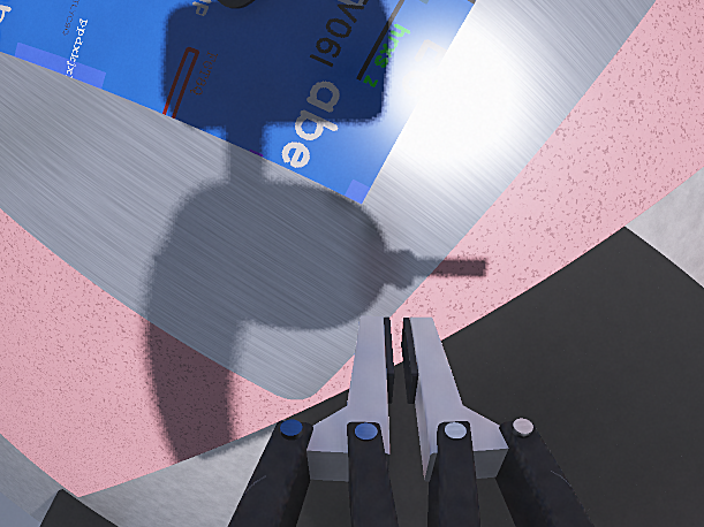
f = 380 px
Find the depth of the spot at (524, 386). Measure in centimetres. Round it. 45 cm
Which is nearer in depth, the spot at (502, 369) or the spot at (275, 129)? the spot at (275, 129)
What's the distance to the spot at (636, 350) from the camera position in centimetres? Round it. 37 cm
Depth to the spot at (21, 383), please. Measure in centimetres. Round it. 22 cm
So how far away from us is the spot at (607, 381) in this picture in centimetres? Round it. 37 cm
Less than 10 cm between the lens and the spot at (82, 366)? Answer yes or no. no
